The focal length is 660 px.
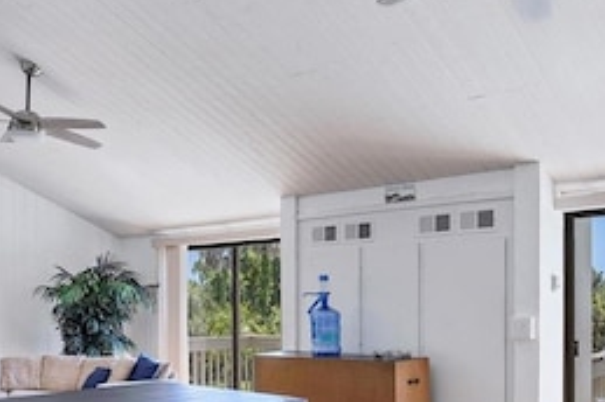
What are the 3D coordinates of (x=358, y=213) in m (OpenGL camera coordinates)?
(0.49, -0.13, -5.53)

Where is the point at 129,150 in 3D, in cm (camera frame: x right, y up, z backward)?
(-144, 38, -585)

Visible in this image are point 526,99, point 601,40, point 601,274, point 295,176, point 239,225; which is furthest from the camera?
point 239,225

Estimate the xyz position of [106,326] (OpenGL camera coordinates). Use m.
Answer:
(-2.14, -1.41, -7.35)

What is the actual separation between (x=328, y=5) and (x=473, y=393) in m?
2.87

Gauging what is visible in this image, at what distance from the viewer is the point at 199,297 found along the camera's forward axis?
7821 mm

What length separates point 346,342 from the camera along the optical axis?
18.1ft

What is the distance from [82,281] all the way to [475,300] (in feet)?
14.7

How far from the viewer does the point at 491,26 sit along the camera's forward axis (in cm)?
338

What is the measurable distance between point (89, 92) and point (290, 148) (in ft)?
4.88

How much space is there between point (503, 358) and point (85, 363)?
14.4ft

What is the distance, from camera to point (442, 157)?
15.6 feet

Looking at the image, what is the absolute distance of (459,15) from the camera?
133 inches

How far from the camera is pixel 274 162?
5369 millimetres

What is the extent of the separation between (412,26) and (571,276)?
94.5 inches

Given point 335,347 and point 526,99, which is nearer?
point 526,99

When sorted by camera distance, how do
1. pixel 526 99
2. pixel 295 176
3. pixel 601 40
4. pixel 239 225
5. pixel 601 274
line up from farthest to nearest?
pixel 239 225 > pixel 295 176 > pixel 601 274 > pixel 526 99 > pixel 601 40

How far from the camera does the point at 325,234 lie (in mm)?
5764

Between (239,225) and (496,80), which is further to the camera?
(239,225)

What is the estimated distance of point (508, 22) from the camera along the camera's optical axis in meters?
3.32

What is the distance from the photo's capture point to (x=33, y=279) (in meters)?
7.75

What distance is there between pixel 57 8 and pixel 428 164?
2.60 m

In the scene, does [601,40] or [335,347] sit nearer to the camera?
[601,40]
